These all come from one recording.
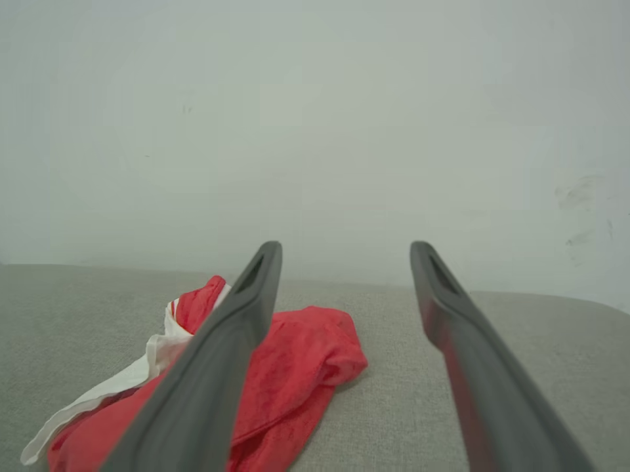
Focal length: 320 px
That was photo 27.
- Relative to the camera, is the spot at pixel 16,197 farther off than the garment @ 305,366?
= yes
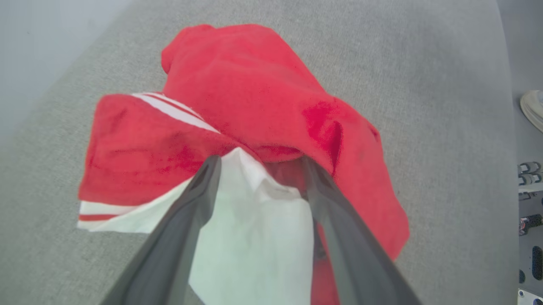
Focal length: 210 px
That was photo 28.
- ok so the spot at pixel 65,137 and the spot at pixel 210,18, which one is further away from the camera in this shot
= spot at pixel 210,18
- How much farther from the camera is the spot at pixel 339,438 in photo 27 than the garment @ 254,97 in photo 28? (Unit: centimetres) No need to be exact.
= 14
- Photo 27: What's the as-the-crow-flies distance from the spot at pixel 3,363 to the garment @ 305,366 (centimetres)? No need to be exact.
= 32
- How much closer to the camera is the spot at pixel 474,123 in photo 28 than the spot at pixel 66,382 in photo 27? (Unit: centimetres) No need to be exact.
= 11
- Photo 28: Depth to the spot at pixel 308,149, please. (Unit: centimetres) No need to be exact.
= 9
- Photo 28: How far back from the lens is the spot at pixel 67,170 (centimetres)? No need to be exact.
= 17
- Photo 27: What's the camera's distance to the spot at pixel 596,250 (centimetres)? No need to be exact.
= 56
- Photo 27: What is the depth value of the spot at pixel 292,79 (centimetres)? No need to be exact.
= 58
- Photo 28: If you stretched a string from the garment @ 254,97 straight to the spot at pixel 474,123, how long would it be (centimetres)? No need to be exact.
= 23
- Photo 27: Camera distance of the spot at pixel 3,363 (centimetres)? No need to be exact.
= 33
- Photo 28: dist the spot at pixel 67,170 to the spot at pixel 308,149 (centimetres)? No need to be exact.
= 21
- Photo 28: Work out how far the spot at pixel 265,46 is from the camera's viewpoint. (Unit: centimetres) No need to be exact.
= 15
